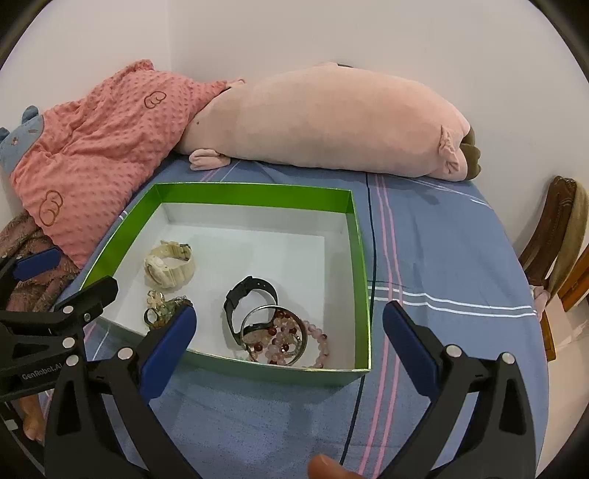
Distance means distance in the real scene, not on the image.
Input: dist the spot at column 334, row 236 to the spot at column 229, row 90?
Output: ~435 mm
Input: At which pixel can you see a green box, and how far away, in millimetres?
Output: column 254, row 195, 279 mm
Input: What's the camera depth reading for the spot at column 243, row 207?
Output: ~293 mm
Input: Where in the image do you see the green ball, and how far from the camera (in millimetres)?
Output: not in the image
